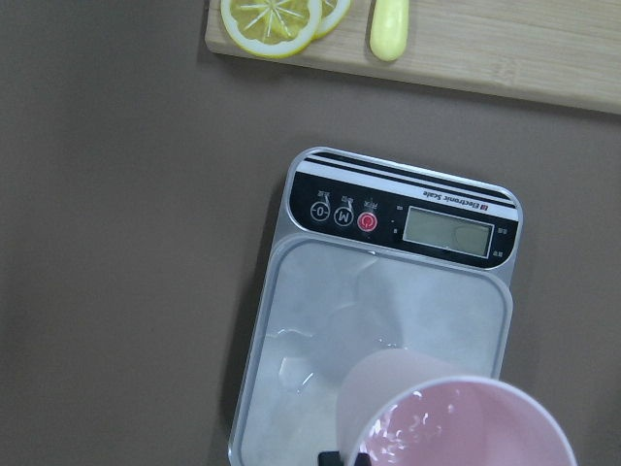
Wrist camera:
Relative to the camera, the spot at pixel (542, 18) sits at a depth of 282 mm.
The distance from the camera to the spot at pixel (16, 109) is 280 mm.
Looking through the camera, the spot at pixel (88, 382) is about 283 mm away.
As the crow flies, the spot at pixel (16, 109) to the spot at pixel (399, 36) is 239 mm.
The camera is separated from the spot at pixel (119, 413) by 285 mm.
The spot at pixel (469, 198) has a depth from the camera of 276 mm.
